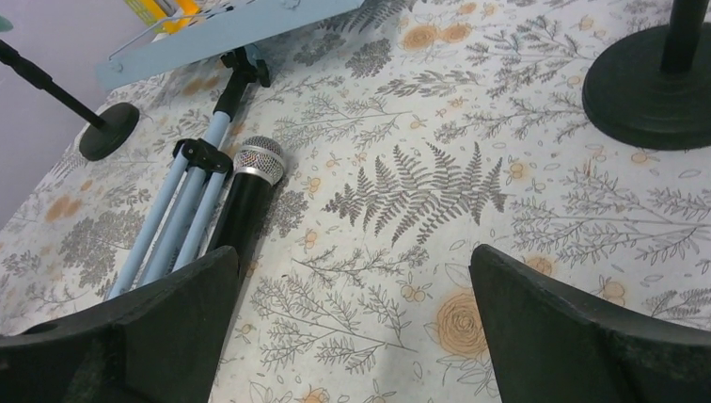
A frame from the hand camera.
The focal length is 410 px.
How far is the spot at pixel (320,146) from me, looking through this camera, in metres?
Around 0.418 m.
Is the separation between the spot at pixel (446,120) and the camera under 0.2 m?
no
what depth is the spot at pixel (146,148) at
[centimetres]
I'd estimate 57.3 cm.
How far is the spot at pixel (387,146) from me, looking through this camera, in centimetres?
That's 37.7 cm.
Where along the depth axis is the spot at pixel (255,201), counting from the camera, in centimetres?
About 37.3 cm.
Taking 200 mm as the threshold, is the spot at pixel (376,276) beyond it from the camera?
yes
